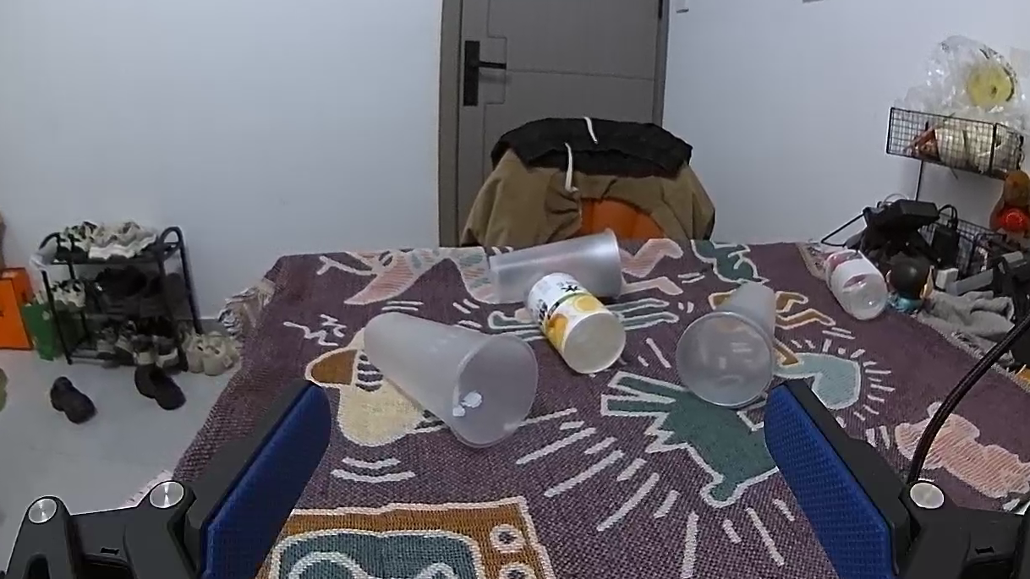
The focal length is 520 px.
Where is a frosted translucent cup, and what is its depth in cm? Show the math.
Pixel: (588, 259)
Edge pixels: (493, 282), (620, 262)
Span in pixels = sqrt((620 - 493)**2 + (282 - 262)**2) = 129 px
Physical span ~ 15.1 cm
Distance = focal length * physical span / span in pixels = 520 * 15.1 / 129 = 60.9 cm
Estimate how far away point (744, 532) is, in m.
0.279
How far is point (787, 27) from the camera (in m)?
1.293
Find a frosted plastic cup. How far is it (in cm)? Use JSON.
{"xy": [476, 381], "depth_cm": 35.8}
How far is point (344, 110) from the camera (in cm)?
172.0
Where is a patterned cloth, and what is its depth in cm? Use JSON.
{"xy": [621, 568], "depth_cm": 25.6}
